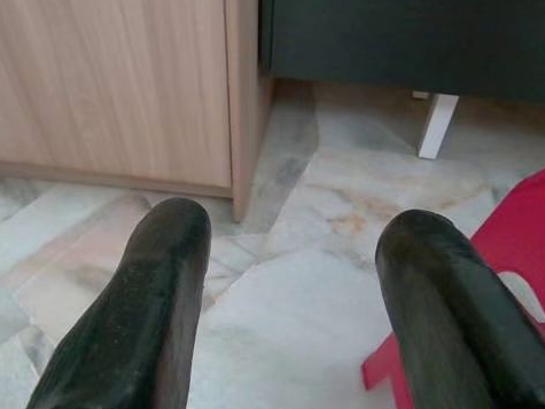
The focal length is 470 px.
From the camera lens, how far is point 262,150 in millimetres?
1026

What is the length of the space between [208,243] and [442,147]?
3.446ft

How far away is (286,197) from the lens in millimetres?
943

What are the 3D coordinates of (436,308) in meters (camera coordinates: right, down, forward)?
(0.026, 0.017, 0.075)

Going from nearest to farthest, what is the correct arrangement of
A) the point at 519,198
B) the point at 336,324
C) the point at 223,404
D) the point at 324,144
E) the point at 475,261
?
the point at 475,261 < the point at 519,198 < the point at 223,404 < the point at 336,324 < the point at 324,144

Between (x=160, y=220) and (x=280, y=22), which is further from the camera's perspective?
(x=280, y=22)

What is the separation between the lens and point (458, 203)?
3.093 feet

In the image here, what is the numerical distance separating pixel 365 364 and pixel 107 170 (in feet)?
1.80

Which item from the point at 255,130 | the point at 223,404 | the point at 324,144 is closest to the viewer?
the point at 223,404

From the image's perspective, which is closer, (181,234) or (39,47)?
(181,234)

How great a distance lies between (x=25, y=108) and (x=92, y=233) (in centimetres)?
24.5

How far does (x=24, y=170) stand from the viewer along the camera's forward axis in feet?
2.92

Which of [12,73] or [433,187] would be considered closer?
[12,73]

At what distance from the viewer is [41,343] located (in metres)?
0.70

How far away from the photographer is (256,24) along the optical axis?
751mm

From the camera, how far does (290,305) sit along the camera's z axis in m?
0.77

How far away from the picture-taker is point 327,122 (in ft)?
3.68

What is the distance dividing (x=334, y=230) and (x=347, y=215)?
0.05 meters

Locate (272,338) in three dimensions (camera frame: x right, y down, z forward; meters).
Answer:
(-0.001, 0.211, 0.723)

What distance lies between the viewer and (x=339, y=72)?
816 mm

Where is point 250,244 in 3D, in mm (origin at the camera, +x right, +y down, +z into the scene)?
(-41, 75, 853)

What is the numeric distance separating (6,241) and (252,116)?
0.51 m

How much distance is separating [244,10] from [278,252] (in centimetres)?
41.0
